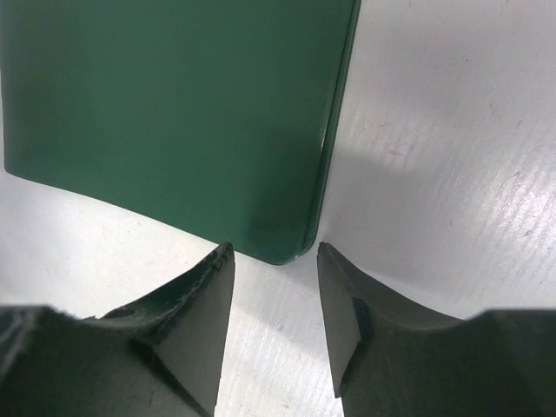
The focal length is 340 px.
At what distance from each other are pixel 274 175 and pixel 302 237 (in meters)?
0.03

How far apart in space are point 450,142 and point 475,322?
0.10 m

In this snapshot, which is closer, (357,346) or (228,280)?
(357,346)

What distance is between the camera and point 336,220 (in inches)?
5.75

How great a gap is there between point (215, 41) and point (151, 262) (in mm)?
128

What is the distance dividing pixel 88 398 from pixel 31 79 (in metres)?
0.25

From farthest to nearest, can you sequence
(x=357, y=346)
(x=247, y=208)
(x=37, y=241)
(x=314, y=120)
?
(x=37, y=241) → (x=247, y=208) → (x=314, y=120) → (x=357, y=346)

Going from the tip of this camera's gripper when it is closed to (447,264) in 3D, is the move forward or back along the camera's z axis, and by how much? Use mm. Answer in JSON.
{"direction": "back", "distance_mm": 20}

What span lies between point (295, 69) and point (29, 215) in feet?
0.76

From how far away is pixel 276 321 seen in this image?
170 mm

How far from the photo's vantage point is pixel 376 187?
0.446 ft

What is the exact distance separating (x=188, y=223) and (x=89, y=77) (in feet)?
0.34

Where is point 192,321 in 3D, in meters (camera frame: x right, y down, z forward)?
(-0.020, 0.025, 0.078)

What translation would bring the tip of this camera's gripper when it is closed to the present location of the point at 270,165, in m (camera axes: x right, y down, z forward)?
(-0.003, -0.038, 0.005)

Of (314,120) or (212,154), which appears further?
(212,154)

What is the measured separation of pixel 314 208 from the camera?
14.9 cm

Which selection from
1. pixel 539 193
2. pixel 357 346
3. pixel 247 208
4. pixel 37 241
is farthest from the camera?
pixel 37 241

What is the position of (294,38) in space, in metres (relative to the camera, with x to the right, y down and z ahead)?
(0.006, -0.070, 0.137)

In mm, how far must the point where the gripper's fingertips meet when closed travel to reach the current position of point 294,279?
21

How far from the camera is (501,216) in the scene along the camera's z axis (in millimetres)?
119

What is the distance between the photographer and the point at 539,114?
10.8cm

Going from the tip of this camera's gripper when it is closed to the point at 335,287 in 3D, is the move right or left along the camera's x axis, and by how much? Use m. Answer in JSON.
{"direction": "right", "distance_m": 0.019}

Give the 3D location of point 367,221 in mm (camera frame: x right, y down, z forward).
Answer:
(37, 5, 140)

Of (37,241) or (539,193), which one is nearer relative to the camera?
(539,193)

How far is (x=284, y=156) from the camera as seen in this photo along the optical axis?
15.0 centimetres

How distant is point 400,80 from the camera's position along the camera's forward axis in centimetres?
12.4

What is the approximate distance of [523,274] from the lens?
0.390 feet
